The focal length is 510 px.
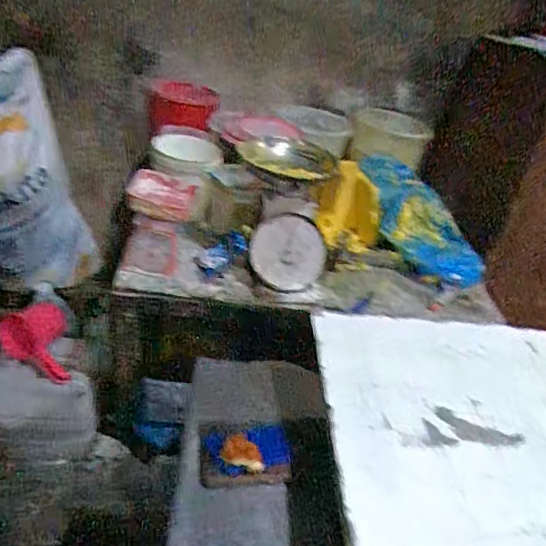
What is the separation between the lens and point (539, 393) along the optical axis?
723mm

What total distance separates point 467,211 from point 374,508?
96.0cm

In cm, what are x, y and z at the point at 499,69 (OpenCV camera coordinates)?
(49.9, -45.0, 112.9)

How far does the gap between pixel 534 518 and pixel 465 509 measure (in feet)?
0.246

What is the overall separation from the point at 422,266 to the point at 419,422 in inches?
29.52

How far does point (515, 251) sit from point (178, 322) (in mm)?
843

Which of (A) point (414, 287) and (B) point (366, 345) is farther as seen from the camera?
(A) point (414, 287)

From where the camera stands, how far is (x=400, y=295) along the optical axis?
1.299 meters

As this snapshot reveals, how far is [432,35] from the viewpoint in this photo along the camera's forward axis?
3.743 feet

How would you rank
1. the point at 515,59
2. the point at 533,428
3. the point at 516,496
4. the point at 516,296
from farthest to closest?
the point at 516,296 → the point at 515,59 → the point at 533,428 → the point at 516,496

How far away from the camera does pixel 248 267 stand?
1.186 meters

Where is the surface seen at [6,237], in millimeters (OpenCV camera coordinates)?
(-811, -108, 1530)

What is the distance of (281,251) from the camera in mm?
1172

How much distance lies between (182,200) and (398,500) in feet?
2.860

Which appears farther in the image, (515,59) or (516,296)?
(516,296)

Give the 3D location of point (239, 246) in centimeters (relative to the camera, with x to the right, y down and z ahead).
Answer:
(-7.8, -6.1, 117.8)

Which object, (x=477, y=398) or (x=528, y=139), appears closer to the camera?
(x=477, y=398)

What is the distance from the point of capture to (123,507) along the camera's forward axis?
24.02 inches

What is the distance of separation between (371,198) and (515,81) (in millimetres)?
443

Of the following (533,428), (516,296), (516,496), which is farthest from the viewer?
(516,296)

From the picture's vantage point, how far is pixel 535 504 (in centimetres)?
57.5

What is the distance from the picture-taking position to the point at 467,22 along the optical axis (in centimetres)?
108.1

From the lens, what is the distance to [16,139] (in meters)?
1.496
